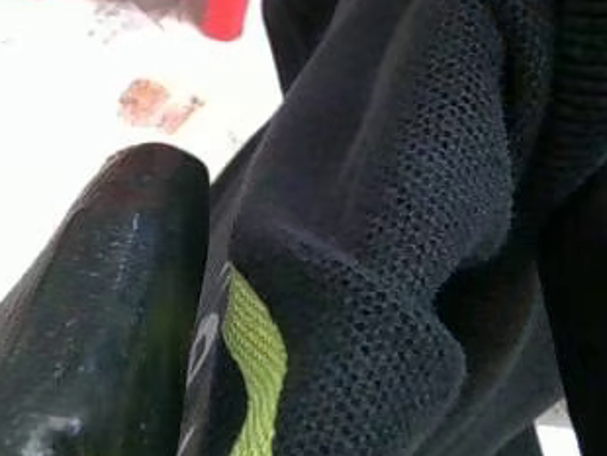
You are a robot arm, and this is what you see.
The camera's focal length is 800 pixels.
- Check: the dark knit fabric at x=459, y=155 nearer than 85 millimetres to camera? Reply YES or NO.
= YES
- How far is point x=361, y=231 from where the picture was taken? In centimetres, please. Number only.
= 6.6
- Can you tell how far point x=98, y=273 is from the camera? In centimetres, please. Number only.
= 6.7
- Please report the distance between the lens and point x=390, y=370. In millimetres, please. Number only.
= 63
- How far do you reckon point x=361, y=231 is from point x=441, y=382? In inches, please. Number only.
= 0.5
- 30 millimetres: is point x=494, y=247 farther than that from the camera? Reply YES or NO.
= YES
